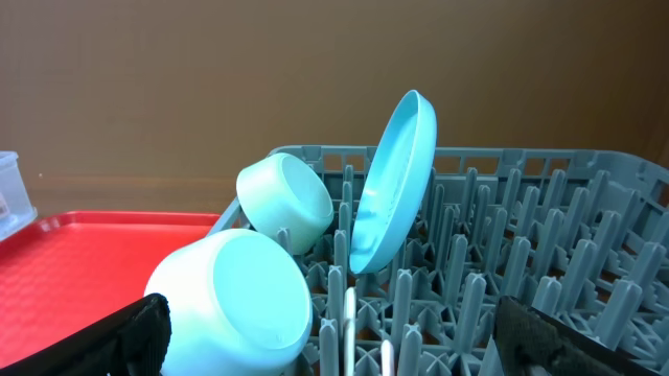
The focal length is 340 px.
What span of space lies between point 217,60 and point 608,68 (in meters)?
0.626

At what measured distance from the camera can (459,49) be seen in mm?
531

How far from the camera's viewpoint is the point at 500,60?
0.533 meters

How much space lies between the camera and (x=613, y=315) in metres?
0.248

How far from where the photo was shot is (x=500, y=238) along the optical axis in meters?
0.362

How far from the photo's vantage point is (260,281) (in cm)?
23.4

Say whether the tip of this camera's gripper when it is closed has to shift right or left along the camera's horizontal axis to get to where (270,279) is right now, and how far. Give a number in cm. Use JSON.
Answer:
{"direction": "left", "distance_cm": 4.3}

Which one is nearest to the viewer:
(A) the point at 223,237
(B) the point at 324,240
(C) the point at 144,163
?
(A) the point at 223,237

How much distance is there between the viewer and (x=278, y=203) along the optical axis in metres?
0.337

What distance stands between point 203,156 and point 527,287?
55.3 cm

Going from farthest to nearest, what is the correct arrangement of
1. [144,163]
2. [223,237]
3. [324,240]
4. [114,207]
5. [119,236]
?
[144,163] > [114,207] > [119,236] > [324,240] > [223,237]

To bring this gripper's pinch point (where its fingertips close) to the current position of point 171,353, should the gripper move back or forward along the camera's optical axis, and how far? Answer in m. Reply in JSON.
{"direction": "forward", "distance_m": 0.103}

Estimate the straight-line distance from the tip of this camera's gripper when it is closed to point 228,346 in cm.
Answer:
12.6

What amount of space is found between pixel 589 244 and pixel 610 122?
405 millimetres

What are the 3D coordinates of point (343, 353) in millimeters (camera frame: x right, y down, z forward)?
(10, 135, 272)

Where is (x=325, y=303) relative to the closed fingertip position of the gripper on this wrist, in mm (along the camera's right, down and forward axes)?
(-5, 79, 236)

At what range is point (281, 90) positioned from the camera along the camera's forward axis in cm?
57.6

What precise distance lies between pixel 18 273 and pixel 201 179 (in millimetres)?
301

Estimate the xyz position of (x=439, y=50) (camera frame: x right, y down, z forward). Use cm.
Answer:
(17.1, -21.5, 53.3)

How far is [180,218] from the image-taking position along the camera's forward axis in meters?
0.488

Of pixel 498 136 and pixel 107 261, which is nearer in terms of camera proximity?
pixel 107 261

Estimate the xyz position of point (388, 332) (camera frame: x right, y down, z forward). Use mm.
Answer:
(52, 132, 306)

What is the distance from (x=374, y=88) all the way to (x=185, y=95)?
1.079 feet

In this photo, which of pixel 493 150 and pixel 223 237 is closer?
pixel 223 237

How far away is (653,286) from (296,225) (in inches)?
14.56

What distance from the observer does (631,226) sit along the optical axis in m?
0.429

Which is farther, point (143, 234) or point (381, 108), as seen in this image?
point (381, 108)
